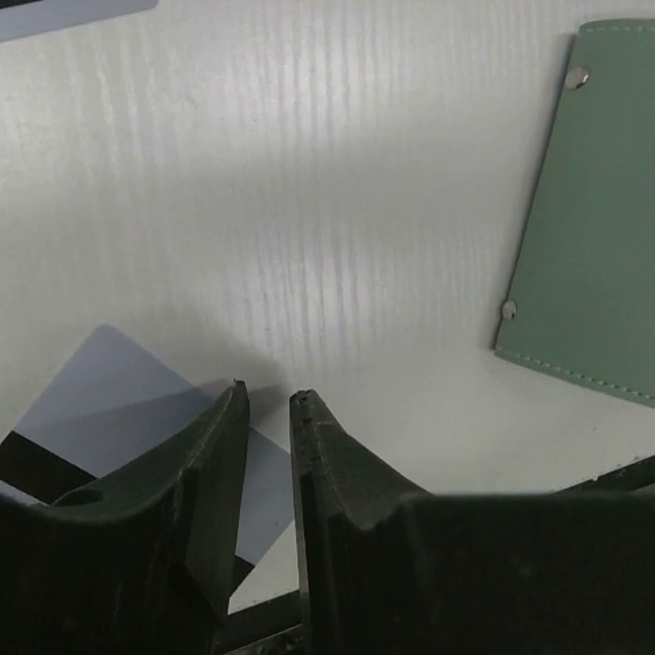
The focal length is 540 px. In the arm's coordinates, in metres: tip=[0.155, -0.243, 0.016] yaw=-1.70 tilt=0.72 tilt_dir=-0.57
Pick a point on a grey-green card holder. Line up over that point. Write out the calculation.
Grey-green card holder: at (622, 205)
Where the gripper would land: (256, 396)
Error right in the picture: about 0.105 m
Error up in the picture: about 0.054 m
Picture right, in the arm's axes = (cos(yaw), sin(yaw)) = (cos(-1.70), sin(-1.70)) = (-0.129, -0.992)
Picture up, in the arm's axes = (-sin(yaw), cos(yaw)) = (0.992, -0.129)
Move = error right * picture right + error up * picture up = 0.105 * (-0.129, -0.992) + 0.054 * (0.992, -0.129) = (0.040, -0.111) m
Goal = tip + move = (0.155, -0.243) + (0.040, -0.111) = (0.195, -0.354) m
Distance to move = sqrt(0.040^2 + (-0.111)^2) = 0.118 m
Lined up before the move (within 0.02 m)? 0.118 >= 0.02, so no
